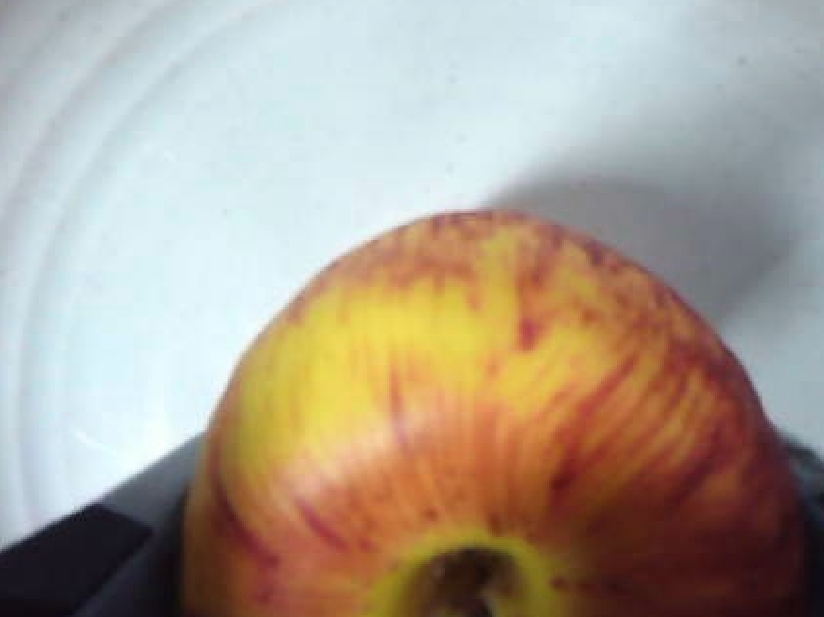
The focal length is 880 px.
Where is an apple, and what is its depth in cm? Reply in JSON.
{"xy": [487, 440], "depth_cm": 7.8}
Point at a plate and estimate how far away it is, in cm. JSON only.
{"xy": [604, 10], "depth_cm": 14.2}
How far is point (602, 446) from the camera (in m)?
0.080
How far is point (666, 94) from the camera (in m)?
0.146
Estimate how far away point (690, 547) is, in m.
0.081
